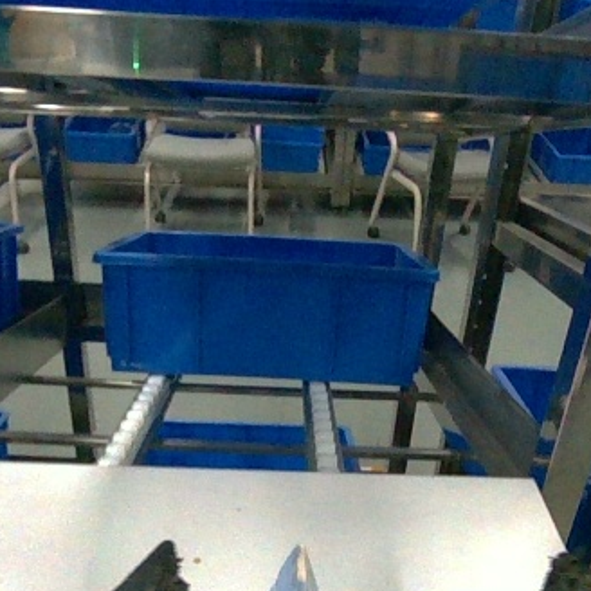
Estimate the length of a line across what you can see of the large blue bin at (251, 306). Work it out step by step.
Actual span: about 44.6 cm
Edges: (105, 300), (425, 315)
Span in the image = sqrt((425 - 105)^2 + (315 - 300)^2) = 320 px
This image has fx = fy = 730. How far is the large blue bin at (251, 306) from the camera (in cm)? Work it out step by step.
Depth = focal length * actual span / span in the image = 730 * 44.6 / 320 = 101.7 cm
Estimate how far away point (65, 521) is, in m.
0.557
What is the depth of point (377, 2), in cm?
45.3
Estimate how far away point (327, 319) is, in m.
1.007
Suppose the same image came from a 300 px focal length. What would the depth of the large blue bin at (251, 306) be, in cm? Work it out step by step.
Depth = focal length * actual span / span in the image = 300 * 44.6 / 320 = 41.8 cm
